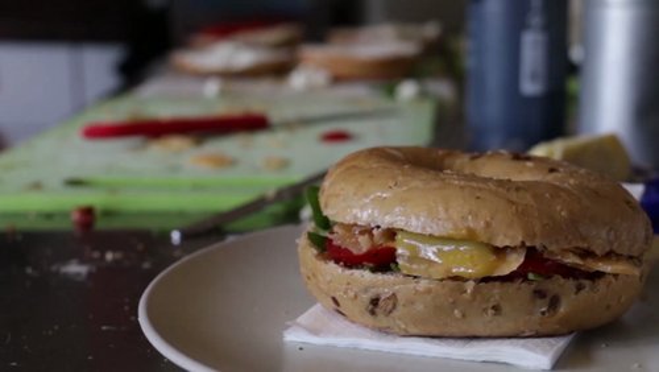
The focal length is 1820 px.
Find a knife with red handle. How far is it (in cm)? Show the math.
Location: (177, 125)
Opposite edges: (81, 131), (269, 122)
Apparent size = √((269 - 81)² + (131 - 122)²) = 188 px
Actual size ≈ 10.3 cm
Depth = focal length × actual size / apparent size = 1820 × 10.3 / 188 = 99.7 cm
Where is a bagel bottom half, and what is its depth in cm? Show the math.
Location: (464, 301)
Opposite edges: (306, 285), (625, 309)
Apparent size = √((625 - 306)² + (309 - 285)²) = 320 px
Actual size ≈ 10.3 cm
Depth = focal length × actual size / apparent size = 1820 × 10.3 / 320 = 58.6 cm
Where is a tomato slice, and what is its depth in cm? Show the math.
Location: (360, 257)
Opposite edges: (326, 251), (394, 259)
Apparent size = √((394 - 326)² + (259 - 251)²) = 68 px
Actual size ≈ 2.3 cm
Depth = focal length × actual size / apparent size = 1820 × 2.3 / 68 = 61.6 cm
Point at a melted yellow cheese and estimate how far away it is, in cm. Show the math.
Location: (454, 257)
Opposite edges: (397, 252), (521, 263)
Apparent size = √((521 - 397)² + (263 - 252)²) = 124 px
Actual size ≈ 4.0 cm
Depth = focal length × actual size / apparent size = 1820 × 4.0 / 124 = 58.7 cm
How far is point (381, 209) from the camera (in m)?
0.592
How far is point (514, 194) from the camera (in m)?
0.587
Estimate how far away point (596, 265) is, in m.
0.590
